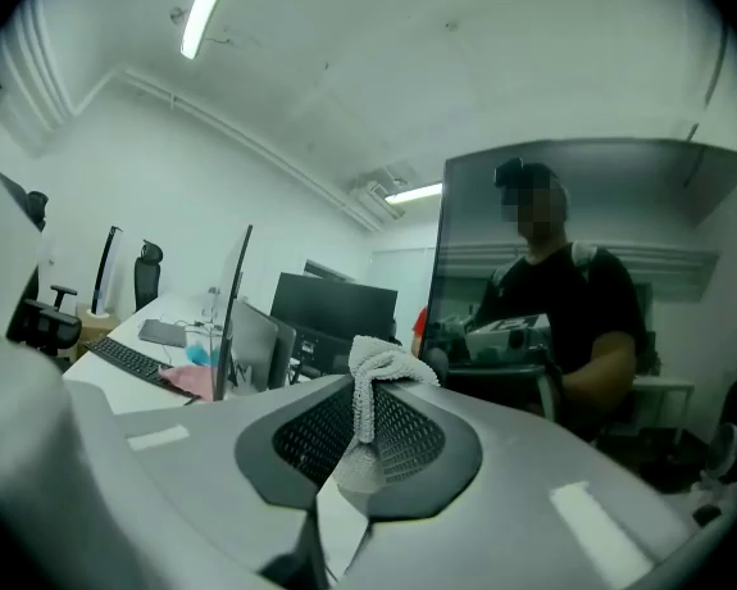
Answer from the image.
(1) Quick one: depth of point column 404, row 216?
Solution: 341.5 centimeters.
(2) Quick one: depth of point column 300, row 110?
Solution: 182.3 centimeters.
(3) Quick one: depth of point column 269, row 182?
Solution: 239.6 centimeters.
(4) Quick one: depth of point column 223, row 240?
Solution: 208.0 centimeters.
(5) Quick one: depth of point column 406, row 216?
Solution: 337.7 centimeters.
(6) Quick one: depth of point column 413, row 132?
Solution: 212.4 centimeters.
